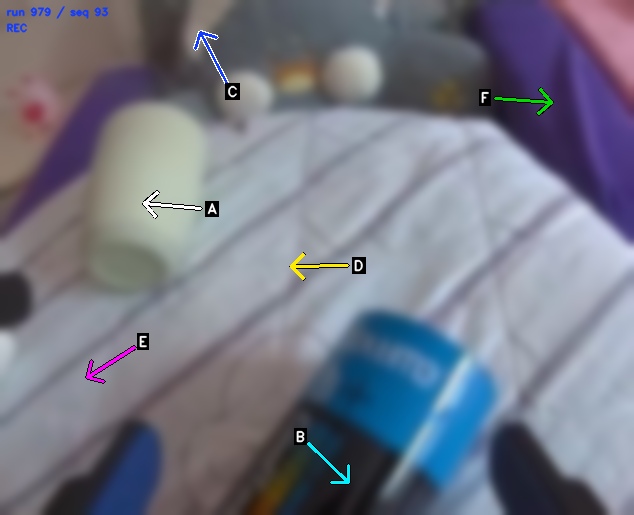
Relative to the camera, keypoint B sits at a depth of 14 cm.
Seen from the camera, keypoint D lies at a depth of 28 cm.
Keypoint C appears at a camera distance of 82 cm.
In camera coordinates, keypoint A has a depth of 27 cm.
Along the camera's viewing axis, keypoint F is 55 cm out.
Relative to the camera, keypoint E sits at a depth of 27 cm.
